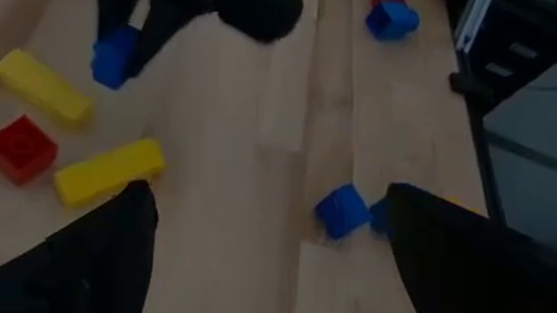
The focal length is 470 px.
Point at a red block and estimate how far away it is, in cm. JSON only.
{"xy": [20, 148], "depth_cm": 30.1}
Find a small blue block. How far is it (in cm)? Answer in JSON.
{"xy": [342, 213], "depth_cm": 35.7}
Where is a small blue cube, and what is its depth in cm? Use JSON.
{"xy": [113, 47], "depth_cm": 31.5}
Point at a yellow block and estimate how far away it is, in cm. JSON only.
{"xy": [91, 178], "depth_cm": 31.4}
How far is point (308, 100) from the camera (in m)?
0.451
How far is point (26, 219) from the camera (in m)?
0.300
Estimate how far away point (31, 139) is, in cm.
30.4
